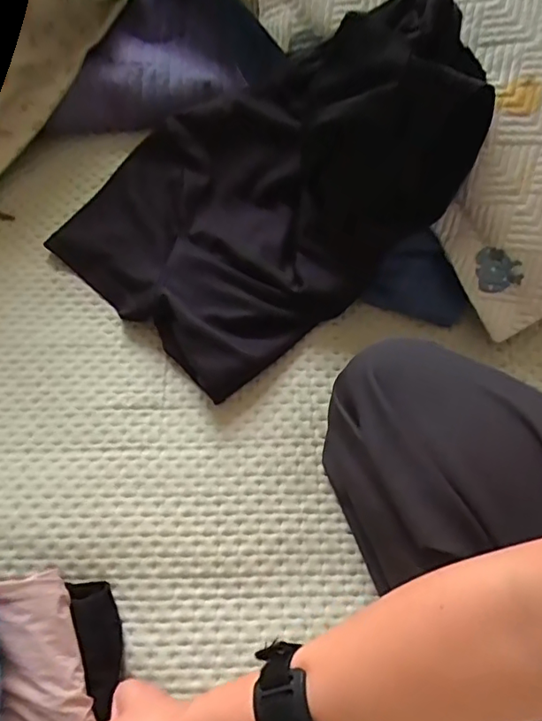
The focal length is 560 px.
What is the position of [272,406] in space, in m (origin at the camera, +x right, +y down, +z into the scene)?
(0.002, 0.042, 0.510)

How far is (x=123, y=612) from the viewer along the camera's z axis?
0.437 m

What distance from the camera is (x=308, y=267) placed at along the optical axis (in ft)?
1.753

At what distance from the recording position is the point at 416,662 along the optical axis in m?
0.257

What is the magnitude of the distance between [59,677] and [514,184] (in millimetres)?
516

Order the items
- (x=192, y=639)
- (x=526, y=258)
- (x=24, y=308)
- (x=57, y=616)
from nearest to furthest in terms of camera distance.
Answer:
(x=57, y=616), (x=192, y=639), (x=526, y=258), (x=24, y=308)

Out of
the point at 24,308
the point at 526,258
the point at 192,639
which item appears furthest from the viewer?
the point at 24,308

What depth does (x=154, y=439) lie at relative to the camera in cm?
49.8

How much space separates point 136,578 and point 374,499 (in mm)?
204

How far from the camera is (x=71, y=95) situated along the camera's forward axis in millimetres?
656

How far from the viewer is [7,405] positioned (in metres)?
0.519

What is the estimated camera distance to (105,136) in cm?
65.3

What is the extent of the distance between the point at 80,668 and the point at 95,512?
0.410 feet

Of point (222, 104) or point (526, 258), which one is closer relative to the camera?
point (526, 258)

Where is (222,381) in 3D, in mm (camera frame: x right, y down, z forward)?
(-43, 19, 495)

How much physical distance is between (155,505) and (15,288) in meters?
0.279

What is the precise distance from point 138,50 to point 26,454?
463 mm

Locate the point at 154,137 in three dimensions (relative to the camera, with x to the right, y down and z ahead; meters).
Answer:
(-0.131, -0.249, 0.632)

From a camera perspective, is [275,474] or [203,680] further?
[275,474]

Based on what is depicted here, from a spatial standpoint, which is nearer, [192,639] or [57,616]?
[57,616]

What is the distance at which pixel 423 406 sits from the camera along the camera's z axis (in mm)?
387

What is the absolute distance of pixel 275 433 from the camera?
50.0cm

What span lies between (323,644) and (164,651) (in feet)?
0.589
